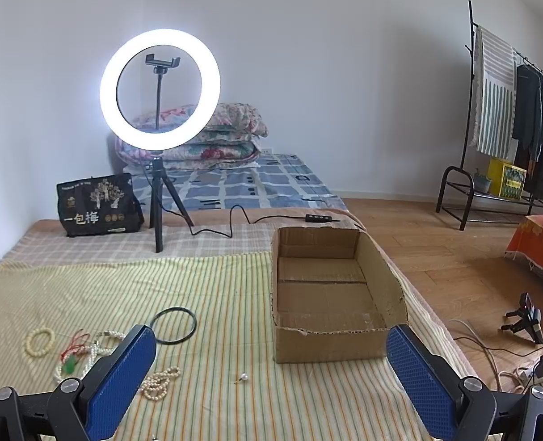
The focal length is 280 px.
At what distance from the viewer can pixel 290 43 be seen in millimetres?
1518

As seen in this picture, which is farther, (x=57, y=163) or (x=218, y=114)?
(x=218, y=114)

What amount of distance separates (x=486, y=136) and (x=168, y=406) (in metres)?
2.16

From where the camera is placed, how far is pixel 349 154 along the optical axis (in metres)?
1.84

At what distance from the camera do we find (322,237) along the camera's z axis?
511 millimetres

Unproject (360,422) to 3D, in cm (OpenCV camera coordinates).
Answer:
(9.5, 20.8, 22.0)

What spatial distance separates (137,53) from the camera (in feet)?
1.43

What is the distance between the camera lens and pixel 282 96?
166.2 cm

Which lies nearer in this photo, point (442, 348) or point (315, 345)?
point (315, 345)

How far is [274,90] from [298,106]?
184mm

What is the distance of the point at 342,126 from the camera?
1.76 m

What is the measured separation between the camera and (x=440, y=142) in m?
1.82

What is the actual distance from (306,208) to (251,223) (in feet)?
0.63

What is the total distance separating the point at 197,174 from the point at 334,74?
1145 millimetres

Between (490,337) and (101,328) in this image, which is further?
(490,337)

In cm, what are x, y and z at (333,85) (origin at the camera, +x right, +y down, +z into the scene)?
(40.8, -90.9, 164.7)

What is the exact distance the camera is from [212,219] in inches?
27.48
